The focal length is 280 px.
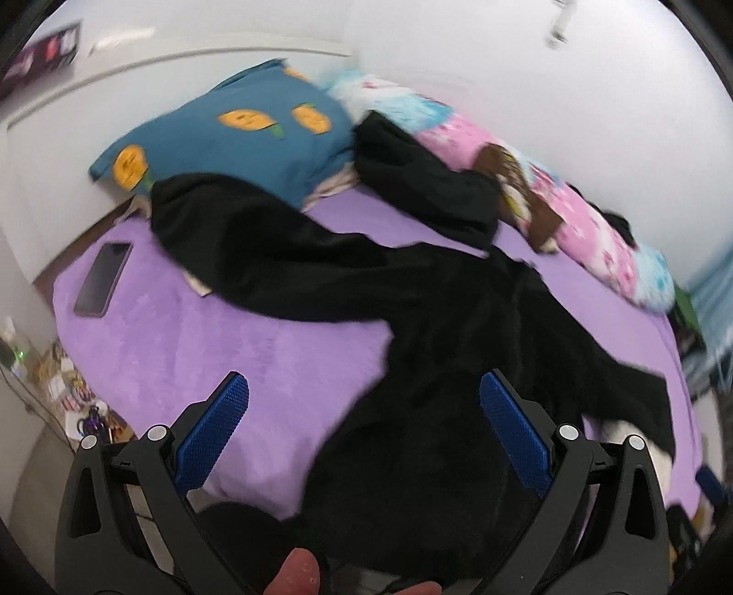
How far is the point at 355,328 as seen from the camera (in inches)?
16.19

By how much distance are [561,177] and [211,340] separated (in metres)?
1.540

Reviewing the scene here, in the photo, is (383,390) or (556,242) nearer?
(383,390)

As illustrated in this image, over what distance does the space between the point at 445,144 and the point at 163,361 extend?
100.8cm

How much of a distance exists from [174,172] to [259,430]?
15.50 inches

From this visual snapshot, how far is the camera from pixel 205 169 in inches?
13.74

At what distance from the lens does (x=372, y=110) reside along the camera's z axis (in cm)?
57.8

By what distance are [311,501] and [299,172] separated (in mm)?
518

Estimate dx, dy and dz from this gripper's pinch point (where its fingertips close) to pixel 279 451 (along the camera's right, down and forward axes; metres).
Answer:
(-0.093, 0.140, 0.143)

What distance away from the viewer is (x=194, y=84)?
0.449 meters

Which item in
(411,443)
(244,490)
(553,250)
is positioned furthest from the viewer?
(553,250)

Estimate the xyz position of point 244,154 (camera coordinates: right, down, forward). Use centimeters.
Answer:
(-19.3, -23.4, 38.7)

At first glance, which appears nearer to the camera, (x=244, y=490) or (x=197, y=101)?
(x=244, y=490)

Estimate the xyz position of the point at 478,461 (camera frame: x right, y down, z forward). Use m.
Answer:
(0.161, 0.225, 0.311)

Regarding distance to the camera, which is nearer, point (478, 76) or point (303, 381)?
point (303, 381)

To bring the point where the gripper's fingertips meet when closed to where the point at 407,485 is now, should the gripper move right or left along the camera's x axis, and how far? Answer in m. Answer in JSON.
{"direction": "right", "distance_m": 0.056}

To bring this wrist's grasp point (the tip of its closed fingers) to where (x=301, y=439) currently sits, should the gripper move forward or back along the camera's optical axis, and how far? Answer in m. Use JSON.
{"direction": "forward", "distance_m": 0.159}

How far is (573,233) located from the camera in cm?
82.8

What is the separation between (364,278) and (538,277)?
45.6 centimetres

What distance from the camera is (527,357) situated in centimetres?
44.6

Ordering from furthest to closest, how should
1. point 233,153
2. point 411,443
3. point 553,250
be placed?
point 553,250
point 233,153
point 411,443

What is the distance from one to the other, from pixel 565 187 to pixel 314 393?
1273 mm

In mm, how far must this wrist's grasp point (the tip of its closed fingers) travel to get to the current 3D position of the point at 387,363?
249

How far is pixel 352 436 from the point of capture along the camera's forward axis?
0.288 metres

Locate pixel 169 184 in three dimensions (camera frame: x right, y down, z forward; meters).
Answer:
(-0.270, -0.159, 0.301)

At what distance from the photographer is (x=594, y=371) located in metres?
0.397

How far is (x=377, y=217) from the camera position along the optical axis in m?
0.629
